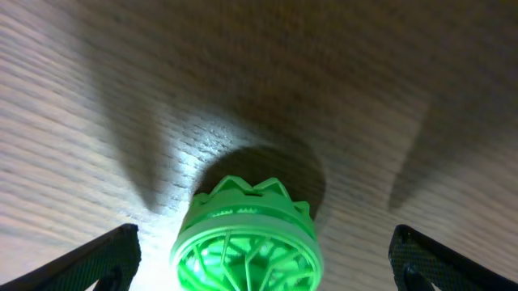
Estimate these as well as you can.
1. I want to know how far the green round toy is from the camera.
Its depth is about 79 millimeters.
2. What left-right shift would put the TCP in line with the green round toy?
4 millimeters left or so.
